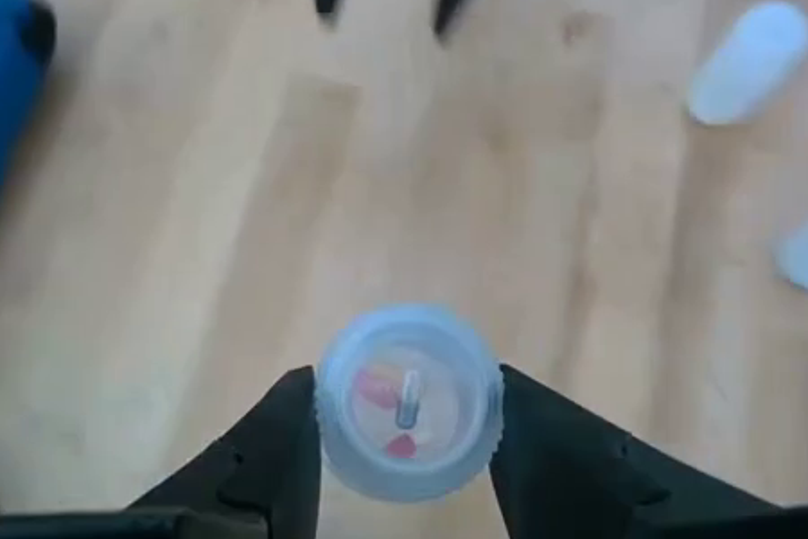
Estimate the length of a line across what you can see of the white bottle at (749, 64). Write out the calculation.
Actual size ≈ 3.6 cm
Endpoints: (721, 43), (778, 87)
Size in pixels = √((778 − 721)² + (87 − 43)²) = 72 px
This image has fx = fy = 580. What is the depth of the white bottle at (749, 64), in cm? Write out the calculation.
Depth = focal length × actual size / size in pixels = 580 × 3.6 / 72 = 29.0 cm
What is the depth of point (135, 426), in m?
0.319
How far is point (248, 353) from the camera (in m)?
0.324
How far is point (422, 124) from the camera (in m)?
0.353
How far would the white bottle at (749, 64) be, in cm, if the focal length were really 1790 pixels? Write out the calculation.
Depth = focal length × actual size / size in pixels = 1790 × 3.6 / 72 = 89.5 cm
